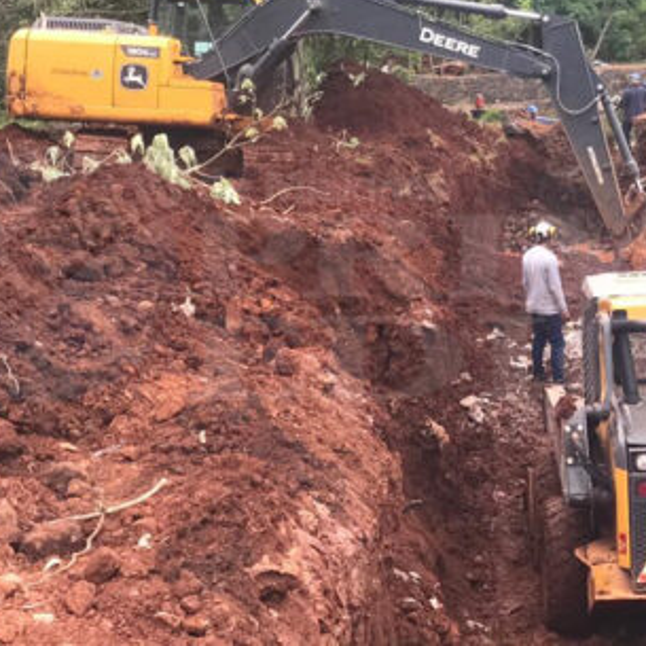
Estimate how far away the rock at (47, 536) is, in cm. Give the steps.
Edges: (18, 543), (85, 533)
True span ≈ 30.6 cm
Apparent span = √((85 − 18)² + (543 − 533)²) = 68 px
Focal length ≈ 1370 px
Distance from the camera = focal length × true span ÷ apparent span = 1370 × 30.6 ÷ 68 = 616.5 cm
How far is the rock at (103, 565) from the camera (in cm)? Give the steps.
Edges: (83, 568), (121, 568)
True span ≈ 16.7 cm
Apparent span = 121 − 83 = 38 px
Distance from the camera = focal length × true span ÷ apparent span = 1370 × 16.7 ÷ 38 = 602.1 cm
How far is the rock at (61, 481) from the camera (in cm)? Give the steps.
Edges: (40, 478), (87, 478)
True span ≈ 23.2 cm
Apparent span = 87 − 40 = 47 px
Distance from the camera = focal length × true span ÷ apparent span = 1370 × 23.2 ÷ 47 = 676.3 cm
